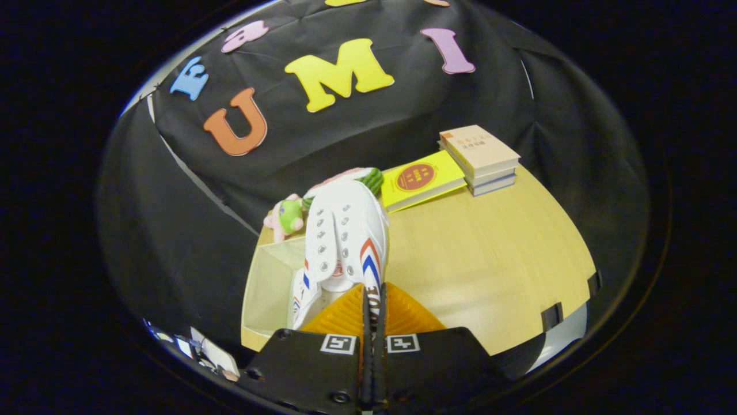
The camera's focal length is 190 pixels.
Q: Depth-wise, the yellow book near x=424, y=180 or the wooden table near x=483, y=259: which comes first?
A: wooden table
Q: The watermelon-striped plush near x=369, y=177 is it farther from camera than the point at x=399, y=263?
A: yes
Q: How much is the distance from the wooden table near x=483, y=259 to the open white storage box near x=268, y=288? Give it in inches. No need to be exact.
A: 23
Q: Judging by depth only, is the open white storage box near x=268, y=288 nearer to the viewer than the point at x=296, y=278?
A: yes
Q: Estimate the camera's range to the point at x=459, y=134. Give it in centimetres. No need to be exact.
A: 58
